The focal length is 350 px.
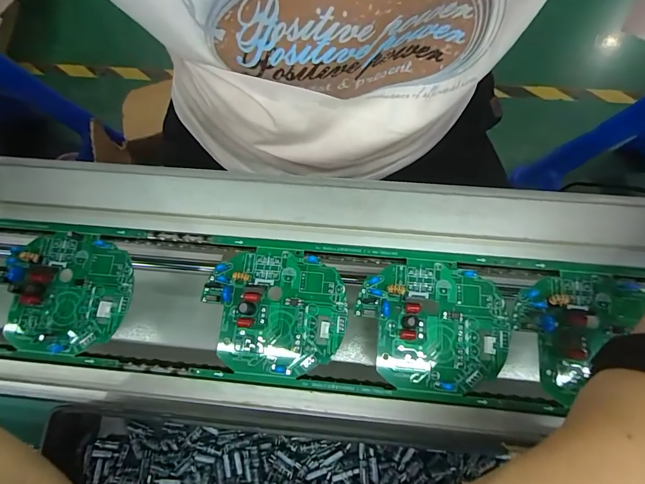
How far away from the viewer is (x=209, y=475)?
19.1 cm

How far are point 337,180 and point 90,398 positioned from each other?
0.686 ft

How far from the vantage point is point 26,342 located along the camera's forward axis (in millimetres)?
244

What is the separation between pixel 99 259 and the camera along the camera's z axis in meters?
0.26

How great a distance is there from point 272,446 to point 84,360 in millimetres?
141

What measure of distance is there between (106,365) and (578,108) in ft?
4.73

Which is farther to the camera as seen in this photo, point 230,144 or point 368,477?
point 230,144

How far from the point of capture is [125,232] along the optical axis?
0.26 metres

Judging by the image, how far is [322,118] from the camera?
288 millimetres

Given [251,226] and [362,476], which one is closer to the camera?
[362,476]

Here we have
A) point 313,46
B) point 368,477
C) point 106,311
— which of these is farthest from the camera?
point 106,311

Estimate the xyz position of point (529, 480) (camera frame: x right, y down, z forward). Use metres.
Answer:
(0.066, 0.076, 0.114)

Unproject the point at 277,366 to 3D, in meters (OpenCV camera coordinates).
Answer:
(-0.029, 0.082, 0.232)

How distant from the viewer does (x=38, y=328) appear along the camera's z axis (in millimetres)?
244

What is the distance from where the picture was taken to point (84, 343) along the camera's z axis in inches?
9.49

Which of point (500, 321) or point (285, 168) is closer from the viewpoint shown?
point (500, 321)

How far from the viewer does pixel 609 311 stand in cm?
23.0

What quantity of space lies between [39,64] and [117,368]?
1372 millimetres

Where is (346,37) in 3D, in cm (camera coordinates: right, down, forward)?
(1.4, -11.9, 20.6)

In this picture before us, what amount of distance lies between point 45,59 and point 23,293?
131.8cm

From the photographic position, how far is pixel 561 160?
784mm

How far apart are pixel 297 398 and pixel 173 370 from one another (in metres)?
0.09

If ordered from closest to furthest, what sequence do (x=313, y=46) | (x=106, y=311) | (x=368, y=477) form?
(x=368, y=477), (x=313, y=46), (x=106, y=311)
